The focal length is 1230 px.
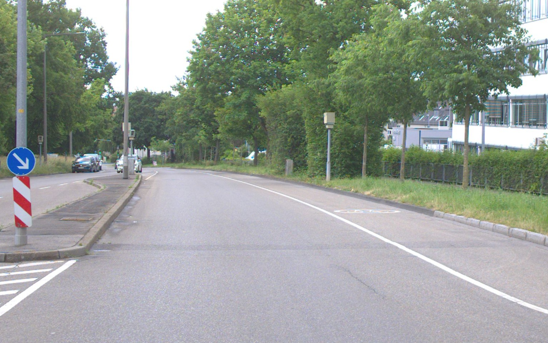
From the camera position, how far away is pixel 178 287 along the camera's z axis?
14.1m

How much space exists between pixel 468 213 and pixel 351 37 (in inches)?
1088

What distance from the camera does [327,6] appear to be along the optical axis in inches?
2126

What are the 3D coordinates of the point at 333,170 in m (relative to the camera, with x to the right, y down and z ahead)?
(2.66, -0.04, 54.57)

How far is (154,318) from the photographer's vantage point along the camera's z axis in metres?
11.6

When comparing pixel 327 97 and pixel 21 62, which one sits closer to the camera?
pixel 327 97

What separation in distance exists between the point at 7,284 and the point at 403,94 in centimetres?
2755

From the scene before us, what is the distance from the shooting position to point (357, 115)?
4856cm

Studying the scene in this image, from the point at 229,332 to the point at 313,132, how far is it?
182ft

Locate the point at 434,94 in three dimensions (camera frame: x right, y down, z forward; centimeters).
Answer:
(530, -251, 4058)

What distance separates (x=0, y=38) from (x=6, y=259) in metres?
60.5

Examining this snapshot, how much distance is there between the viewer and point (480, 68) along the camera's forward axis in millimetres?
33054

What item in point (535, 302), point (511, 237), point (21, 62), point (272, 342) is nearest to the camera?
point (272, 342)

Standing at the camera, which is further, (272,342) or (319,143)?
(319,143)

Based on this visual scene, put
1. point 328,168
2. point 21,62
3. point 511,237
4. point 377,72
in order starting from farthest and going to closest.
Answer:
point 21,62
point 328,168
point 377,72
point 511,237

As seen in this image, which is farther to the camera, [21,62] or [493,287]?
[21,62]

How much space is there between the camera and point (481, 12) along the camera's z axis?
3286 cm

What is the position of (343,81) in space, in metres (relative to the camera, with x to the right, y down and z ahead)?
(2.86, -3.66, 50.31)

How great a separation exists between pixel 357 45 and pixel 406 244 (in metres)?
31.0

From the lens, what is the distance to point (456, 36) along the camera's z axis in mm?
32948

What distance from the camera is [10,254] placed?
1720cm

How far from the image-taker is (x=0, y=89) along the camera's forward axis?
245ft

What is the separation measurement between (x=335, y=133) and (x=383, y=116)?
5.55 meters
